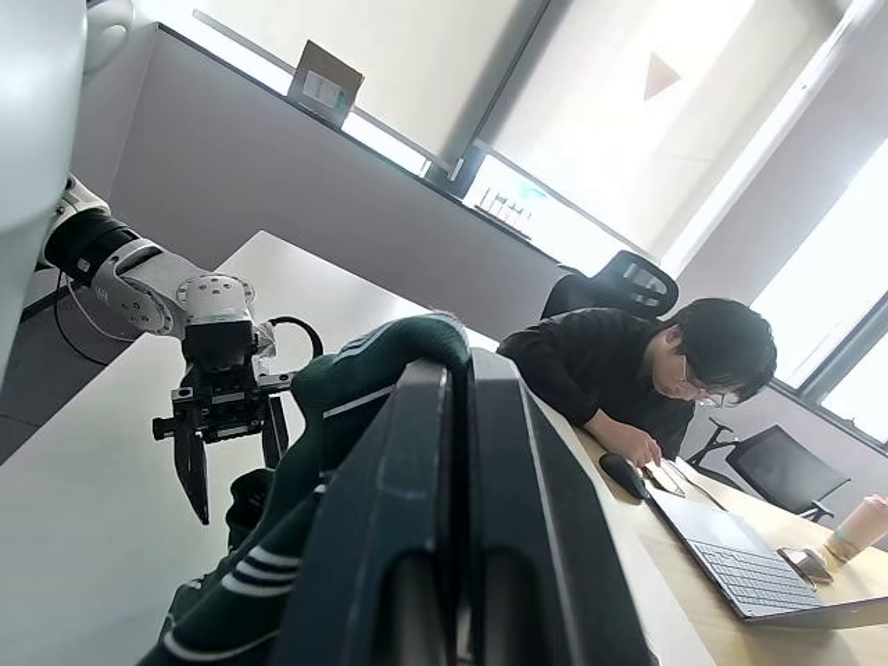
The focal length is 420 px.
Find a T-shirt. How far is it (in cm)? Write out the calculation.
Position in the image: (577, 360)
Edge pixels: (580, 425), (620, 311)
Size in the image = √((620 − 580)² + (425 − 311)²) = 121 px
Real size ≈ 31.0 cm
Distance from the camera = focal length × real size / size in the image = 420 × 31.0 / 121 = 107.6 cm
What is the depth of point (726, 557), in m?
0.743
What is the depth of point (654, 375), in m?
0.978
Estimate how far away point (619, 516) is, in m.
0.689
